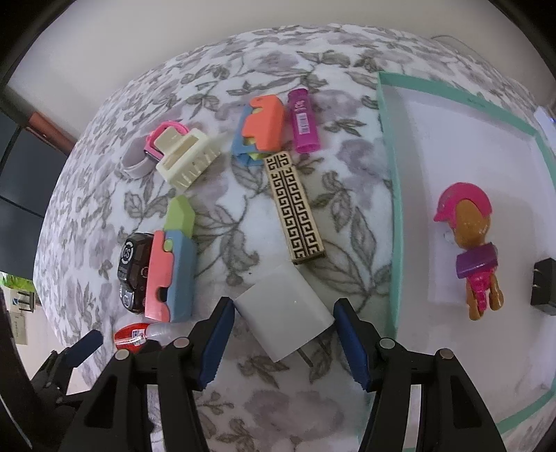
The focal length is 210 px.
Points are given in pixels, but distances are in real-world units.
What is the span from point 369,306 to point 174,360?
0.360 feet

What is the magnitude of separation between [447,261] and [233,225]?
0.155 metres

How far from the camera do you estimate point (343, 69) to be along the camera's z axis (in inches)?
6.96

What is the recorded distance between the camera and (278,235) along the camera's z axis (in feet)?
0.479

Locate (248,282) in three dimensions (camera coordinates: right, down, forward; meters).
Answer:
(-0.022, 0.025, 0.143)

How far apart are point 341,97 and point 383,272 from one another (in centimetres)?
16.6

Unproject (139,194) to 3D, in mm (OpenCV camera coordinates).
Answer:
(-159, -57, 196)

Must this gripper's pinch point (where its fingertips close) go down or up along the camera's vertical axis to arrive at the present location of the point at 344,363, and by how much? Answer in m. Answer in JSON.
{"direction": "down", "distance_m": 0.038}

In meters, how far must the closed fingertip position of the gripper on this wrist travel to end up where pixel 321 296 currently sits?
0.024

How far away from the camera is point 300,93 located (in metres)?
0.166

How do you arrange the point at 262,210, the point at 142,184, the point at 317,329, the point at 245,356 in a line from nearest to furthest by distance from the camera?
the point at 317,329 < the point at 245,356 < the point at 262,210 < the point at 142,184

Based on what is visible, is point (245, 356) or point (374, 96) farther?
point (374, 96)

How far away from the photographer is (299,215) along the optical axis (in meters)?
0.130

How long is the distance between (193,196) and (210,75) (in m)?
0.224

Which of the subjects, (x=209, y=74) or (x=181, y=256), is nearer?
(x=181, y=256)

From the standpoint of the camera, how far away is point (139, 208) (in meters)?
0.190

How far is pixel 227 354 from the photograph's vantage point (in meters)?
0.133

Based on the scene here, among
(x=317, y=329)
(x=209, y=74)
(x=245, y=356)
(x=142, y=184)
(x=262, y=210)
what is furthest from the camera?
(x=209, y=74)

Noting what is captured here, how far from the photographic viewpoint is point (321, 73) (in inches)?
7.15

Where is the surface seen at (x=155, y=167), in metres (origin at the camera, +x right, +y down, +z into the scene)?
(-0.144, -0.088, 0.202)

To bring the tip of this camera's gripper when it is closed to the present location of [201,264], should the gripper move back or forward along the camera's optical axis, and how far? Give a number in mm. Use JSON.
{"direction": "forward", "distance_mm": 25}

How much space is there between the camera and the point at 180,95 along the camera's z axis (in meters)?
0.239

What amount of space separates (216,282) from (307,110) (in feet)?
0.524

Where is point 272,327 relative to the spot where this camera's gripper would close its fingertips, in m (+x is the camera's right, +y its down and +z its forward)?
(-0.006, 0.007, -0.021)

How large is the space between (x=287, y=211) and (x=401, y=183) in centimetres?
8.6

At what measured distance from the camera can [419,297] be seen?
0.111 m

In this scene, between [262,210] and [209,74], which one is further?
[209,74]
